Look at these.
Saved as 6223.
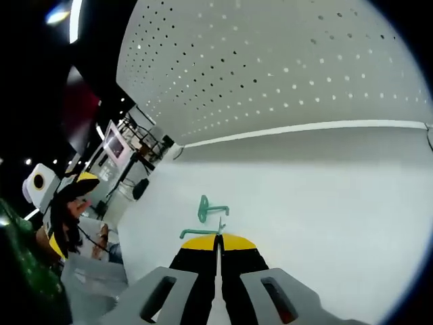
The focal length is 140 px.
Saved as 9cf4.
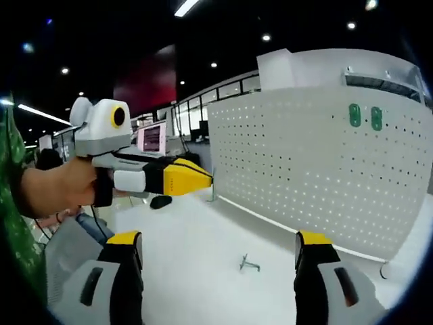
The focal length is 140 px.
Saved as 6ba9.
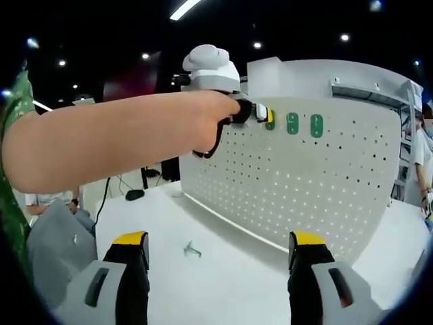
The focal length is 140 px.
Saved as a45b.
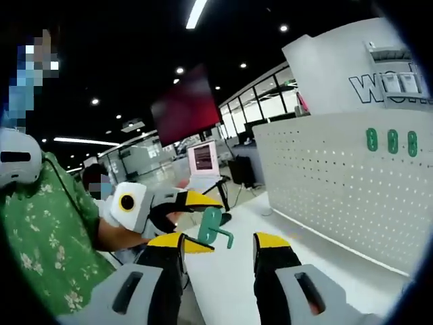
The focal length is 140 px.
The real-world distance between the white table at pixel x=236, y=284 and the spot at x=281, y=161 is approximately four hundred four millimetres.
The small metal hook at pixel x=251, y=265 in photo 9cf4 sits two hundred fifty-seven millimetres from the camera.
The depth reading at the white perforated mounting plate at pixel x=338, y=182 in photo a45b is two hundred fifty-three millimetres.
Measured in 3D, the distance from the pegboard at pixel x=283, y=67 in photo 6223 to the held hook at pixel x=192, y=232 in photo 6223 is two hundred sixty-eight millimetres.
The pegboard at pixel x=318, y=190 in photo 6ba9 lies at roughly two hundred thirty-three millimetres from the camera.
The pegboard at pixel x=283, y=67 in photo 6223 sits one hundred thirty-five millimetres from the camera.
